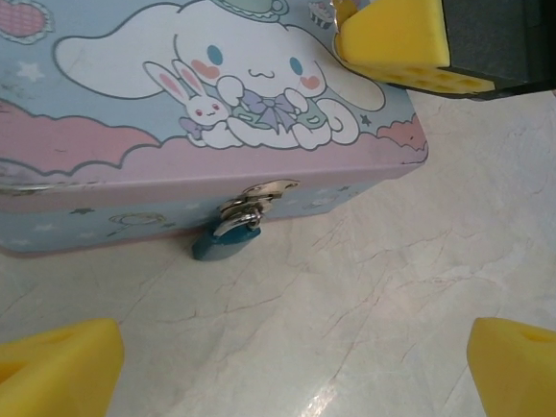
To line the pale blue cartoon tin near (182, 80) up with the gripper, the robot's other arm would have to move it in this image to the right.
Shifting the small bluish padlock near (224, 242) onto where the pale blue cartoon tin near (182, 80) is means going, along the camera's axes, 6 mm to the left, 56 mm up and 41 mm back.
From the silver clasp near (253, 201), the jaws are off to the right as seen in the photo.
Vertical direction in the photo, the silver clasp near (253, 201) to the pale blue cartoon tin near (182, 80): up.
